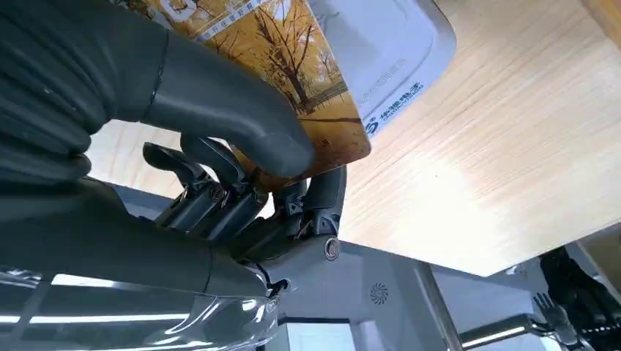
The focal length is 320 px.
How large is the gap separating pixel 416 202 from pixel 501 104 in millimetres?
113

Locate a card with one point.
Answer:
[293, 81]

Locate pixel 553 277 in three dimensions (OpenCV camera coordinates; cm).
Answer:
(131.7, 54.1, 169.7)

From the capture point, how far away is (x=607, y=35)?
18.3 centimetres

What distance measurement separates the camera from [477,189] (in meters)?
0.298

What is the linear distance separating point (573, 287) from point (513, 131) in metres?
1.944

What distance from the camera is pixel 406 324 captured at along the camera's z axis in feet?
4.316

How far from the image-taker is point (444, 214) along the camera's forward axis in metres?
0.324

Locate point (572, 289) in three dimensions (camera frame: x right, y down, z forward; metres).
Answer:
(1.358, 0.579, 1.628)

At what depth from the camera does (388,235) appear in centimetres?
33.4

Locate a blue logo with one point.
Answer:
[401, 102]

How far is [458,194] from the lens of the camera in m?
0.297

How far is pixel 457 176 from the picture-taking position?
27.3 cm

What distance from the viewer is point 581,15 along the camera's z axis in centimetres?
17.2
